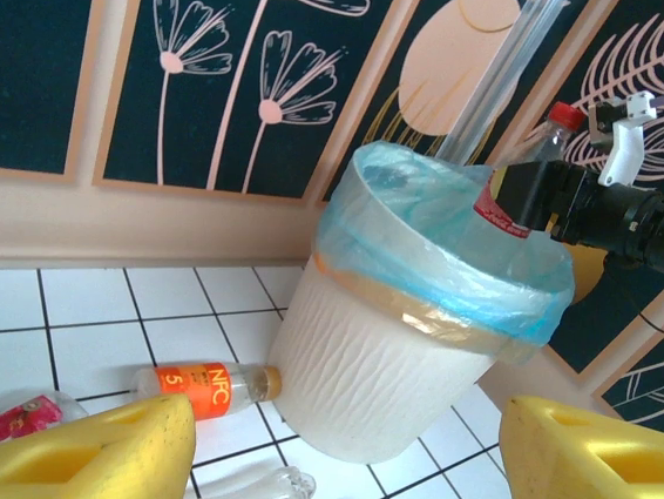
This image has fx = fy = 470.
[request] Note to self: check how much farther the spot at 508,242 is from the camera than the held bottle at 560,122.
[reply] The spot at 508,242 is 0.144m farther back.
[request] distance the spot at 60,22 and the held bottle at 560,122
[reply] About 0.495m apart.
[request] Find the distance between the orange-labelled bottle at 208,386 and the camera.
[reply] 0.472m from the camera.
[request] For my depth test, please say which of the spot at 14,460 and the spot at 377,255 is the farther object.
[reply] The spot at 377,255.
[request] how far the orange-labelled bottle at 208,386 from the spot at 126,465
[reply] Somewhere around 0.430m.
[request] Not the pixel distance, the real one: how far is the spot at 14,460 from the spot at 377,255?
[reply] Roughly 0.348m.
